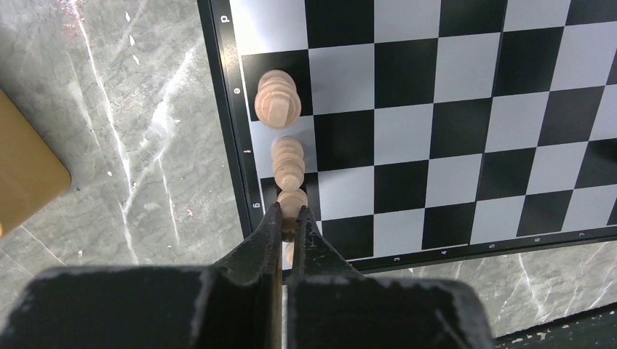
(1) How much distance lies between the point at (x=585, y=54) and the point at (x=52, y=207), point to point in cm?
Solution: Roughly 30.6 cm in a straight line.
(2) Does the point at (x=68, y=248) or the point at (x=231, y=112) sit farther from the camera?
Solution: The more distant is the point at (x=68, y=248).
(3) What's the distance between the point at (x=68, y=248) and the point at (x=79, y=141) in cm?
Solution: Best guess: 7.4 cm.
